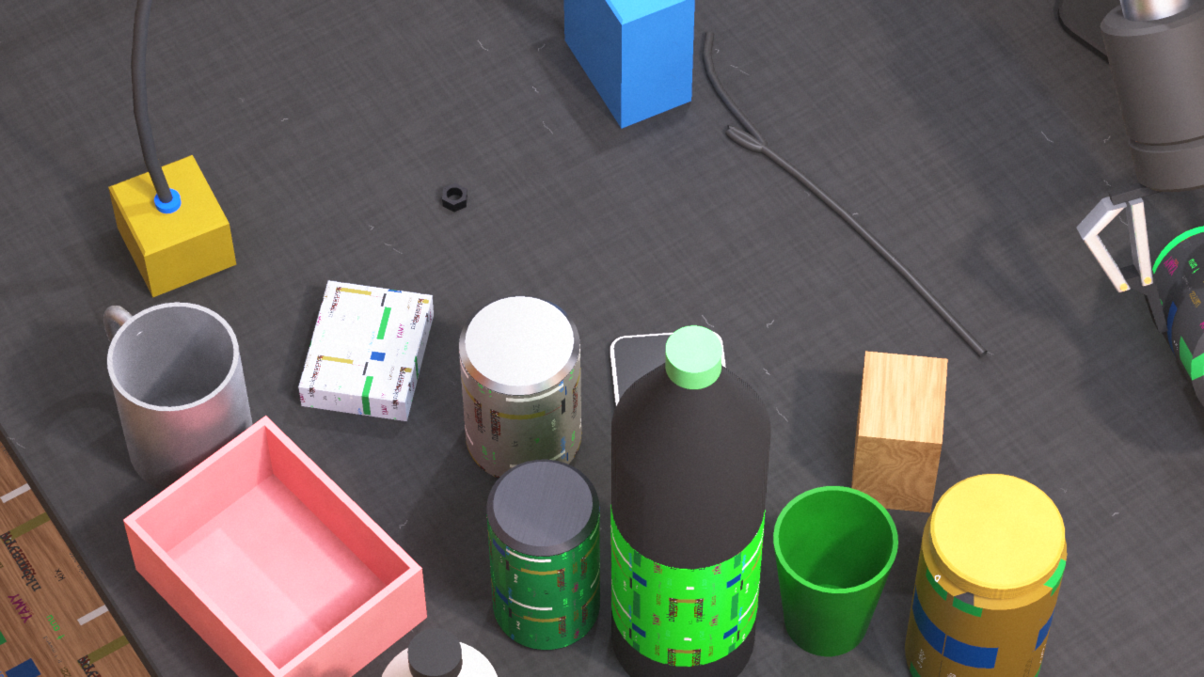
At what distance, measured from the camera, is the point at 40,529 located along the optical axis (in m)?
2.770

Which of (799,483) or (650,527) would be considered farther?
(799,483)

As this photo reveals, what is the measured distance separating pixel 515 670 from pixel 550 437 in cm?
14.7

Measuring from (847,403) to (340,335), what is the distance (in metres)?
0.329

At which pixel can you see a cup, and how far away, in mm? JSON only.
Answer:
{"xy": [832, 557], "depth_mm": 1862}

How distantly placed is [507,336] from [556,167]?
0.242m

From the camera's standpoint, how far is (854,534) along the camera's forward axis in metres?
1.838

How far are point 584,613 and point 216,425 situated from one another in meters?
0.256

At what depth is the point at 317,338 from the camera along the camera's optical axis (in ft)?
6.446

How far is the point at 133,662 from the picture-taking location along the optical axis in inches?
106.02

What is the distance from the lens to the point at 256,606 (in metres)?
1.877

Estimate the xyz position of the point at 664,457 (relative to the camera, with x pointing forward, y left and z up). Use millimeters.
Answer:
(1644, -34, -64)

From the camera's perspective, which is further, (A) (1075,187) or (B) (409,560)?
(A) (1075,187)

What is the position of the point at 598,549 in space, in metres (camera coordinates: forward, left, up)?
(1.810, 0.002, -0.125)

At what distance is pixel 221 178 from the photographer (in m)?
2.068

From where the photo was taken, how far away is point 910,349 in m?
1.987

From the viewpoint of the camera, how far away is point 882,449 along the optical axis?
186.3cm

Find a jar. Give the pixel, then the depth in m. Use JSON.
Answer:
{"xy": [986, 581], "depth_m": 1.715}

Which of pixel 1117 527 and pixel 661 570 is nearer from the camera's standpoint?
pixel 661 570
